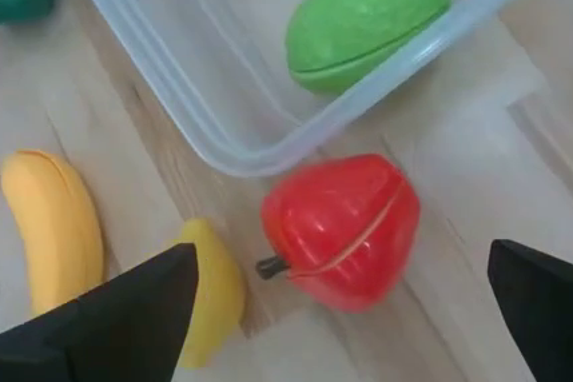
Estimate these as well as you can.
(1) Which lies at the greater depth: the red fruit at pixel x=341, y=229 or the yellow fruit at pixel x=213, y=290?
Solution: yellow fruit
